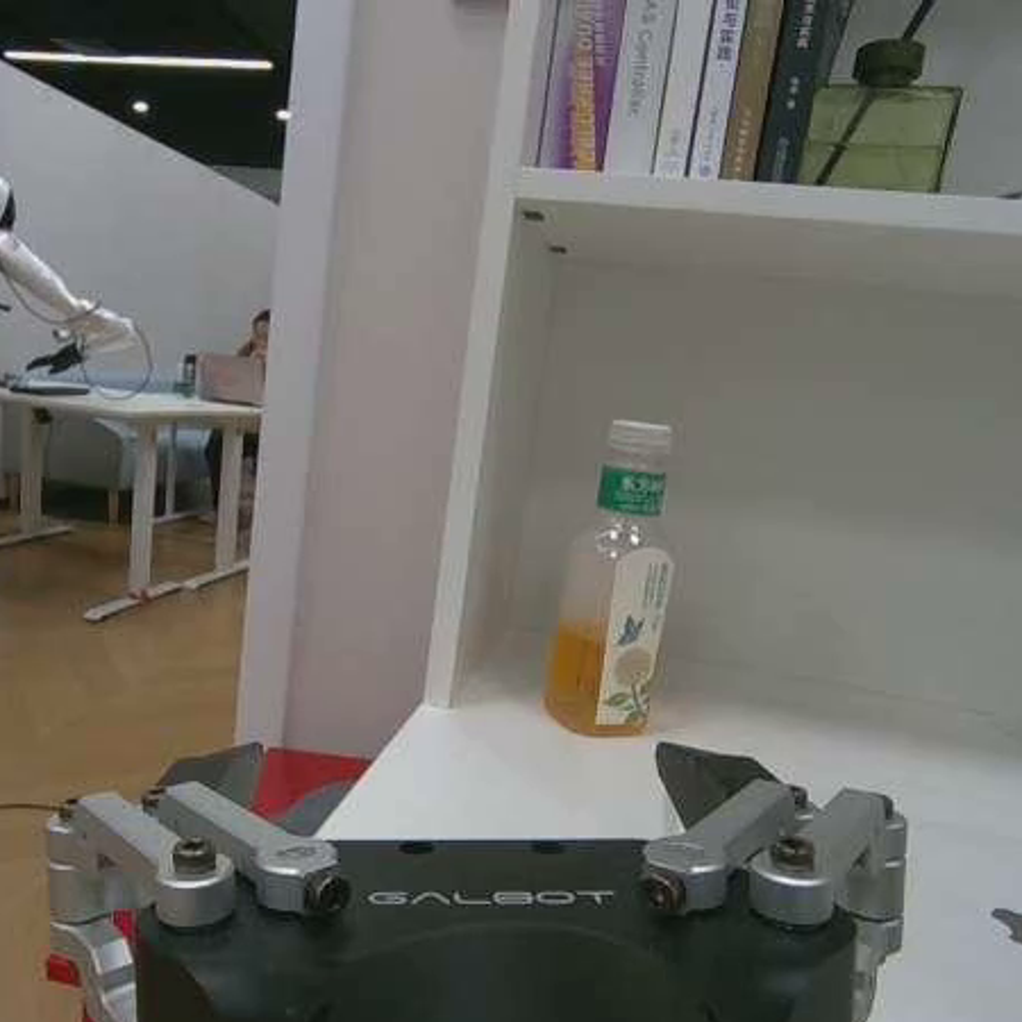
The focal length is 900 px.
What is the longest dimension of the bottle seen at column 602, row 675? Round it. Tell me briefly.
8 in end to end.

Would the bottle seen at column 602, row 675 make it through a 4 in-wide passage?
yep

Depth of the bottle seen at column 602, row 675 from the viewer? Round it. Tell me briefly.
Roughly 22 in from the viewpoint.

